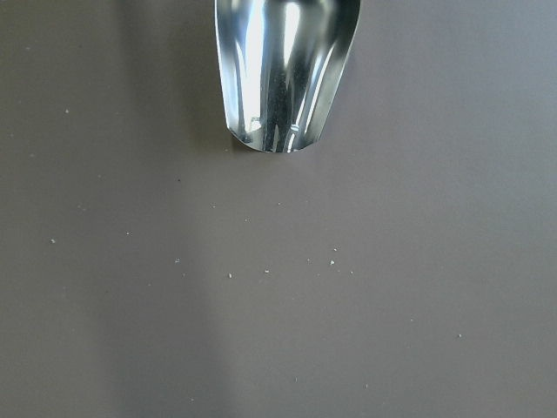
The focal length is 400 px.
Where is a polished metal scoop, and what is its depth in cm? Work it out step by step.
Location: (287, 70)
Opposite edges: (219, 76), (341, 76)
Size in the image = 341 − 219 = 122 px
True size ≈ 8.5 cm
Distance from the camera = focal length × true size / size in the image = 400 × 8.5 / 122 = 27.9 cm
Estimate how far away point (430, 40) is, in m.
0.311
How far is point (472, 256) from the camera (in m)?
0.326
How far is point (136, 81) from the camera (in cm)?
30.4
